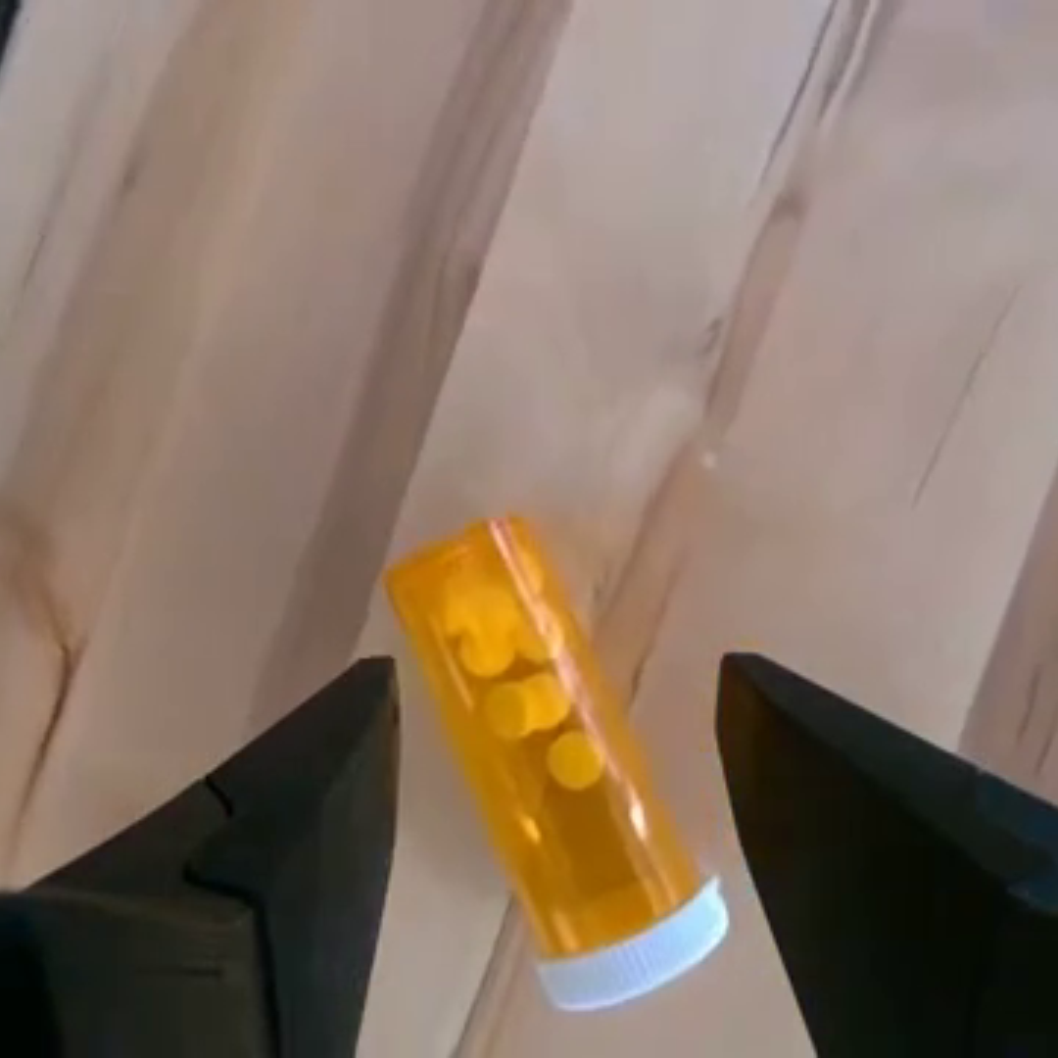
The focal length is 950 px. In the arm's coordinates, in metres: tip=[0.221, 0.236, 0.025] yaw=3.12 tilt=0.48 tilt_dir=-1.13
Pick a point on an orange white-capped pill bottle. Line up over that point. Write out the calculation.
Orange white-capped pill bottle: at (551, 768)
Spot straight below the gripper: (592, 679)
Error right in the image ~ -0.005 m
Error up in the image ~ -0.012 m
Image right, in the arm's axes = (cos(yaw), sin(yaw)) = (cos(3.12), sin(3.12)) = (-1.000, 0.022)
Image up, in the arm's axes = (-sin(yaw), cos(yaw)) = (-0.022, -1.000)
Move = error right * image right + error up * image up = -0.005 * (-1.000, 0.022) + (-0.012) * (-0.022, -1.000) = (0.005, 0.012) m
Target = tip + move = (0.221, 0.236) + (0.005, 0.012) = (0.226, 0.248) m
Length of the move = sqrt(0.005**2 + 0.012**2) = 0.013 m
Lined up before moving (within 0.02 m)? 0.013 < 0.02, so yes
